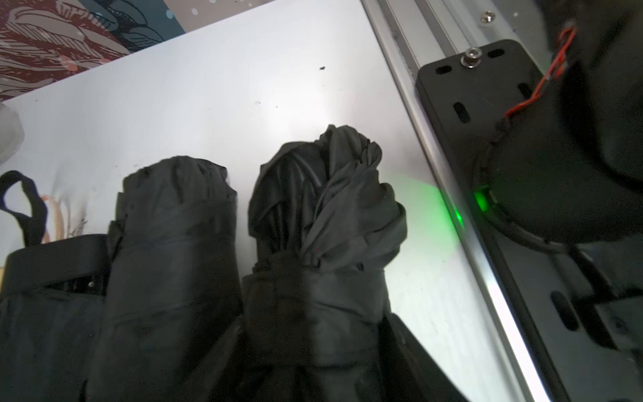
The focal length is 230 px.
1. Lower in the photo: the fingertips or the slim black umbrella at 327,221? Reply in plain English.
In the photo, the fingertips appear lower than the slim black umbrella at 327,221.
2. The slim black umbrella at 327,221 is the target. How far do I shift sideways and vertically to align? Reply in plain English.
Approximately 0.3 centimeters to the right and 4.2 centimeters up.
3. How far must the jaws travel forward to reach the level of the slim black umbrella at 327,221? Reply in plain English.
Approximately 1.0 centimeters.
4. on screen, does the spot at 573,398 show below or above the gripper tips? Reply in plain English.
The spot at 573,398 appears below the gripper tips in the frame.
